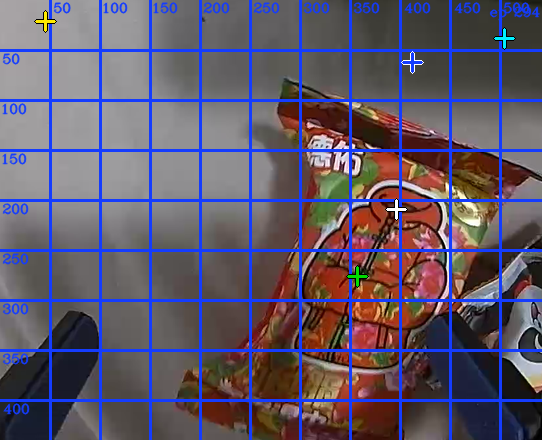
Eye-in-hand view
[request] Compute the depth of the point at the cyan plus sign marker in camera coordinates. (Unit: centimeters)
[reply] 11.5 centimeters
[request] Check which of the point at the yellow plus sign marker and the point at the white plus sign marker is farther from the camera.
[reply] the point at the yellow plus sign marker
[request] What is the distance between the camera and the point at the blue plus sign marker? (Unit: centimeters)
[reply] 11.9 centimeters
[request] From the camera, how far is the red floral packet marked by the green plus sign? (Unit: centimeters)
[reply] 10.5 centimeters
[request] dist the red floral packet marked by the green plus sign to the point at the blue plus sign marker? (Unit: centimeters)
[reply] 7.2 centimeters
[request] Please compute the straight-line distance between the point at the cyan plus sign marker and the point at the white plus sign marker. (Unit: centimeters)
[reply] 7.9 centimeters
